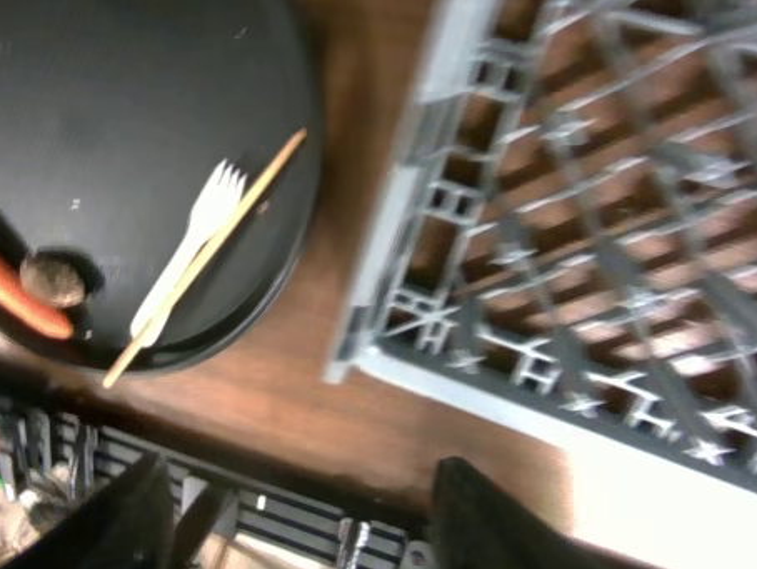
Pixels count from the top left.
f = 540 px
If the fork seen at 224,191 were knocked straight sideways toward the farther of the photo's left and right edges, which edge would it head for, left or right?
Right.
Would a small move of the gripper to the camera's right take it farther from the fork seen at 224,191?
Yes.
